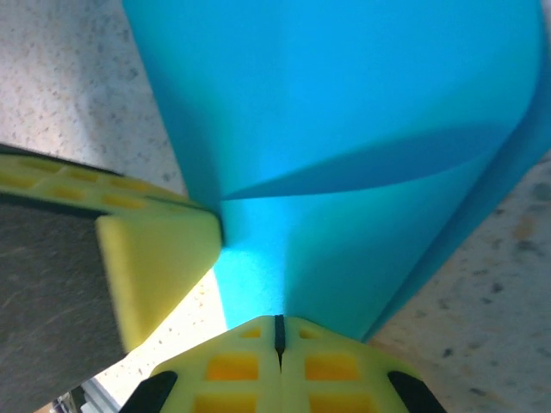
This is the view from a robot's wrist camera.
Q1. How far is the spot at column 151, row 244 from the spot at column 350, row 132 in centimetres? Return JSON.
A1. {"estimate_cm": 5}

Q2. How far is the spot at column 331, row 231 from the spot at column 217, row 286 in centimetres? Return JSON.
A2. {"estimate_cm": 6}

Q3. How far is the spot at column 133, row 299 from the spot at column 34, row 181 in centimetres? Return JSON.
A3. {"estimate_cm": 4}

